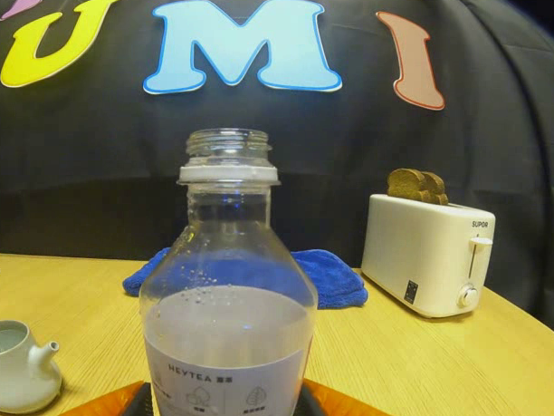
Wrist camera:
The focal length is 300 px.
(1) Is the spot at pixel (28,304) or the spot at pixel (339,168) the nearer one?
Solution: the spot at pixel (28,304)
(2) How far are the spot at pixel (462,315) and the spot at pixel (28,304) from each other? Roughly is fine.
Solution: roughly 60 centimetres
(3) Nearer to camera: the spot at pixel (462,315), or the spot at pixel (169,198)?
Solution: the spot at pixel (462,315)
(4) Tell me how far it is between the spot at pixel (23,263) and the spot at pixel (305,343). Roughly is fine.
Solution: roughly 62 centimetres
(5) The spot at pixel (377,405) is how far from the camera? Roughly is fine.
Solution: roughly 16 centimetres
(6) Depth estimate for the spot at pixel (23,263), please. Roughly is fine.
Solution: roughly 41 centimetres
(7) Less than 20 centimetres between the lens and the spot at pixel (305,343)?
Solution: yes
